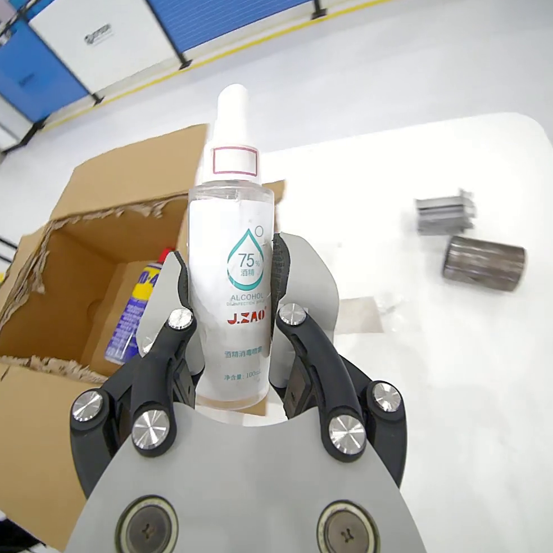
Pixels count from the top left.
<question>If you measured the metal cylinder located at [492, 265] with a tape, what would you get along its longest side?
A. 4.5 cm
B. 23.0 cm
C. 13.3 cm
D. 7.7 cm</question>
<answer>D. 7.7 cm</answer>
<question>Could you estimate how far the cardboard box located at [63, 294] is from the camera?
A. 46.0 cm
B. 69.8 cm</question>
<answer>A. 46.0 cm</answer>
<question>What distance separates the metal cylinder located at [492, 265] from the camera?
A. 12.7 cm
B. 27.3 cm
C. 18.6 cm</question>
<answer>B. 27.3 cm</answer>
